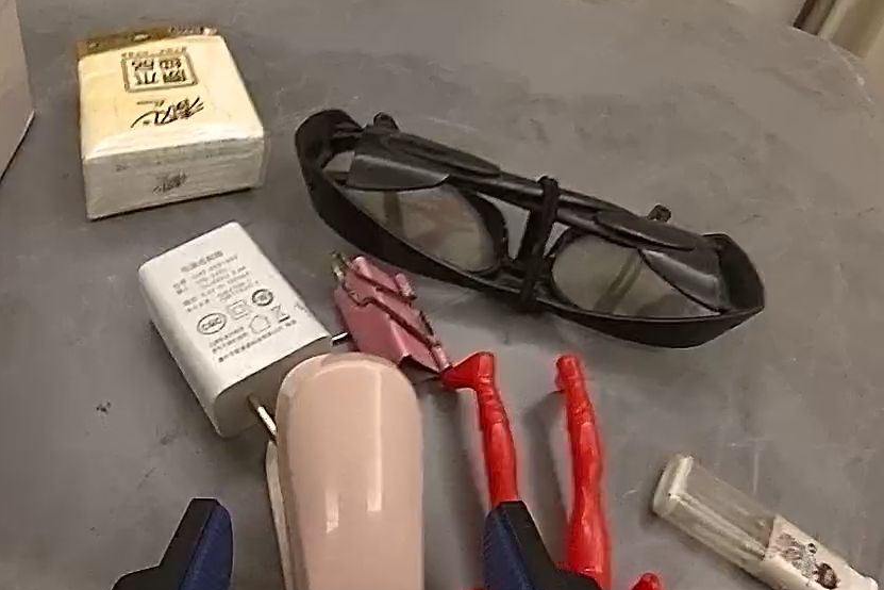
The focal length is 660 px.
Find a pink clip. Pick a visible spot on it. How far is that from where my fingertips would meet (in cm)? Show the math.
Where the fingertips would meet: at (354, 517), depth ~ 13.1 cm
Pink clip: at (383, 315), depth ~ 16.1 cm
Ahead = object depth - fingertip depth = 16.1 - 13.1 = 3.0 cm
Right of the fingertips ~ 0.7 cm
Down from the fingertips ~ -4.2 cm
Distance = sqrt(ahead**2 + right**2 + down**2) = sqrt(3.0**2 + 0.7**2 + (-4.2)**2) = 5.2 cm
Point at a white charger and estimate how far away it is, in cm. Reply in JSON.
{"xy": [224, 315], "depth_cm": 14.4}
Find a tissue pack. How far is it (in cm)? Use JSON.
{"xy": [165, 124], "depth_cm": 17.5}
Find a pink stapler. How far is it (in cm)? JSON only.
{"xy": [350, 477], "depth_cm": 10.9}
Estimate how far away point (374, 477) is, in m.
0.109
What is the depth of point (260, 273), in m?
0.152
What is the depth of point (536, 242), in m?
0.183
